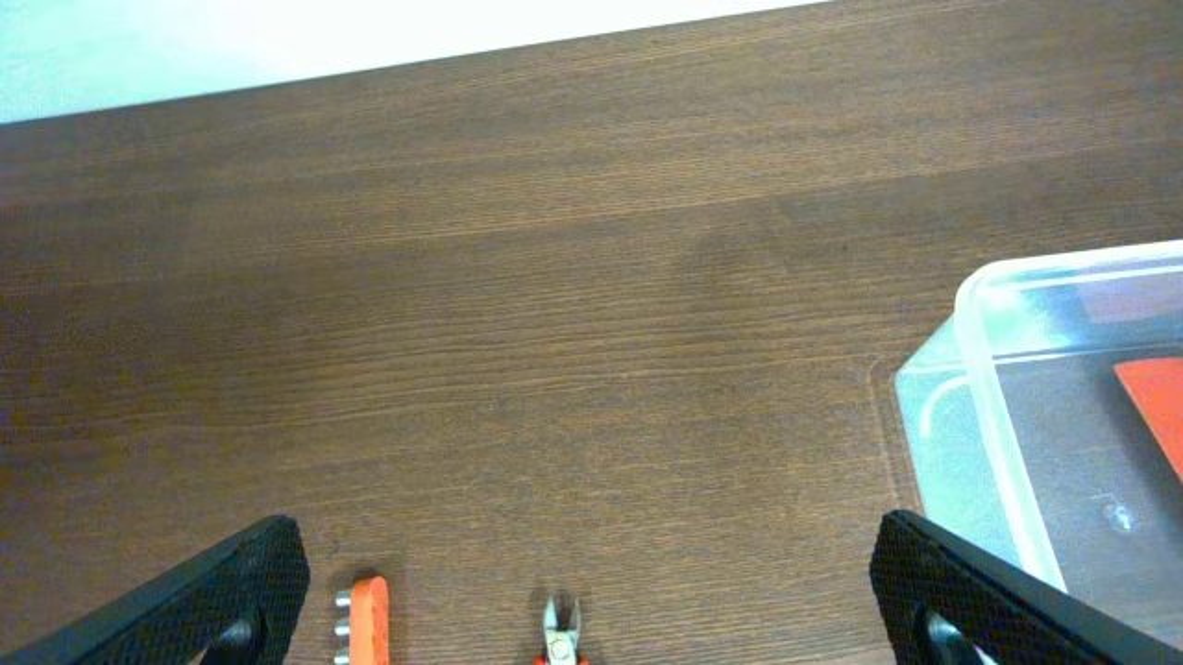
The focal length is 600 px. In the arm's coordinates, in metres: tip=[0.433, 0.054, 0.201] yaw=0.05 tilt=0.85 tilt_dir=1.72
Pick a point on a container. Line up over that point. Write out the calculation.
Container: pixel (1048, 483)
Where the gripper would land: (637, 570)
Gap right in the image ≈ 0.195 m
Gap up in the image ≈ 0.038 m
Image right, in the arm's axes = (cos(yaw), sin(yaw)) = (cos(0.05), sin(0.05)) = (0.999, 0.050)
Image up, in the arm's axes = (-sin(yaw), cos(yaw)) = (-0.050, 0.999)
Move = gap right × image right + gap up × image up = 0.195 × (0.999, 0.050) + 0.038 × (-0.050, 0.999) = (0.193, 0.048) m
Target = tip + move = (0.433, 0.054) + (0.193, 0.048) = (0.626, 0.102) m
Length of the move = √(0.193² + 0.048²) = 0.199 m
Already lined up (within 0.02 m)? 0.199 ≥ 0.02, so no
